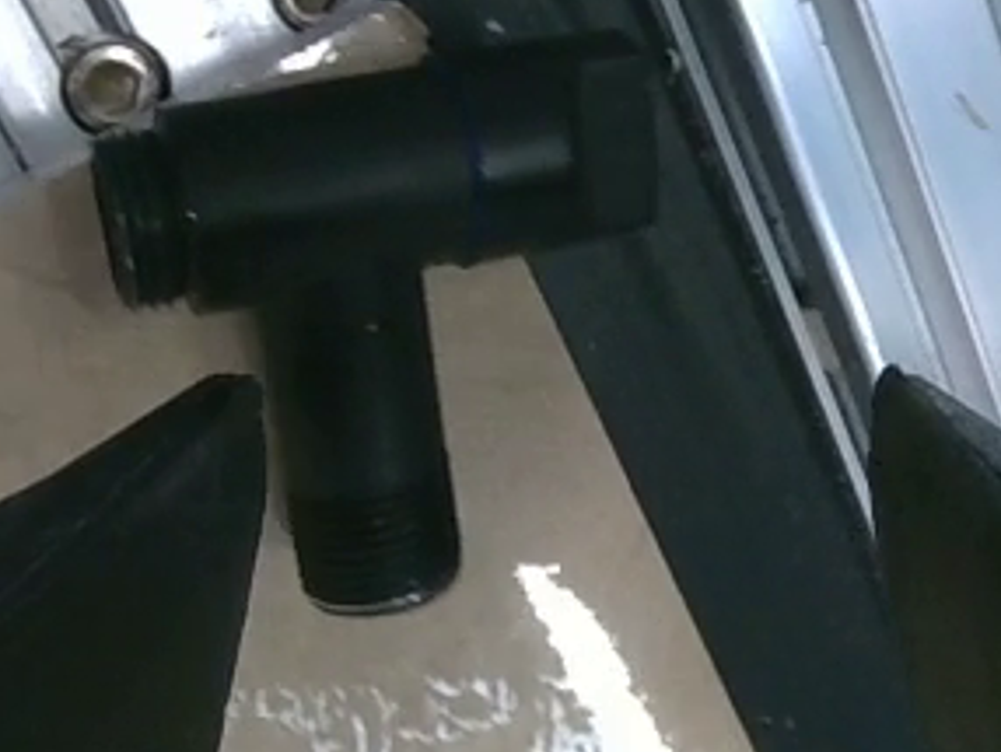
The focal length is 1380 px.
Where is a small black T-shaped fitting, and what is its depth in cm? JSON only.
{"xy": [302, 204], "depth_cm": 14.7}
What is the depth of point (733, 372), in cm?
20.4
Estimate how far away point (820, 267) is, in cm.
20.3
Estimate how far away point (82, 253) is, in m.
0.162
